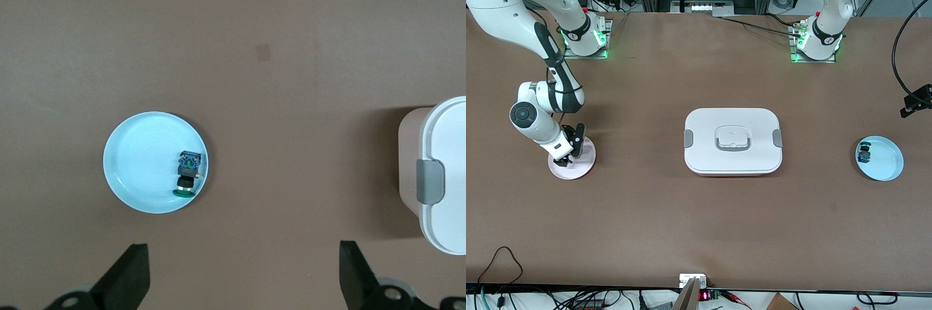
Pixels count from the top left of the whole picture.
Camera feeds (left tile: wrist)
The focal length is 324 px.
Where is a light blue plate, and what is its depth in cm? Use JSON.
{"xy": [139, 163], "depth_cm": 58.6}
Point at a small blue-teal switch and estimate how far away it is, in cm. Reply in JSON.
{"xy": [190, 169], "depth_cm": 56.2}
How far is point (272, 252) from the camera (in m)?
0.62
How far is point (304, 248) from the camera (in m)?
0.62
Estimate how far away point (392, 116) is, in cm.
60.3
